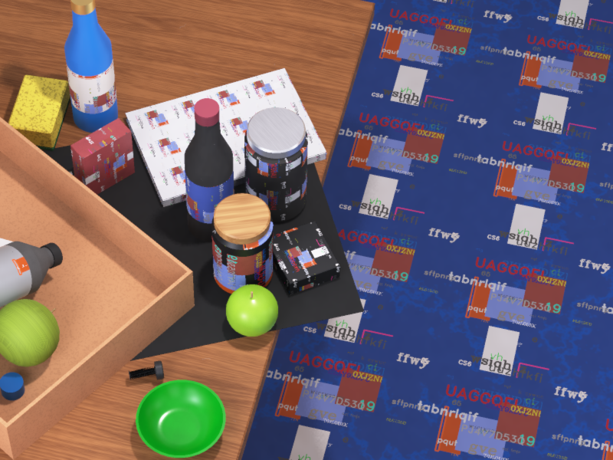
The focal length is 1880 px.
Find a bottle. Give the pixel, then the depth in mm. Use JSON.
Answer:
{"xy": [90, 70], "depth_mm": 2401}

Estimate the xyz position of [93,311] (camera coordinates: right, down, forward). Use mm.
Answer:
(-264, 101, 2333)

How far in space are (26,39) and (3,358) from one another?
0.520 metres

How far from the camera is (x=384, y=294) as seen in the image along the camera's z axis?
10.304ft

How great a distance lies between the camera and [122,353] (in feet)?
7.435

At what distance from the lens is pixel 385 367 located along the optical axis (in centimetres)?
305.6

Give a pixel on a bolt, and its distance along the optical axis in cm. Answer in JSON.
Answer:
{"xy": [149, 372], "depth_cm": 226.8}

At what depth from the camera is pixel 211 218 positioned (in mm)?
2360

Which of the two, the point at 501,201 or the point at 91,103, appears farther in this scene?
the point at 501,201

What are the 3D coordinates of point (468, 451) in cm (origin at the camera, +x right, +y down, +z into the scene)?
(25.5, 34.8, 296.8)

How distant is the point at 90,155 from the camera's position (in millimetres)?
2372

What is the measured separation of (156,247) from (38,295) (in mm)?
167

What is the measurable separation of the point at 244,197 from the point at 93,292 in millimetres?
232

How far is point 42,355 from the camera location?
224.2 cm

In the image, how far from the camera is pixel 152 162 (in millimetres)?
2458

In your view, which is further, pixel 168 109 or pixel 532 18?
pixel 532 18

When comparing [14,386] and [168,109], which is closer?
[14,386]

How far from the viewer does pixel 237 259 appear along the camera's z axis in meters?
2.284

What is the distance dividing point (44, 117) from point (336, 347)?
0.801 meters
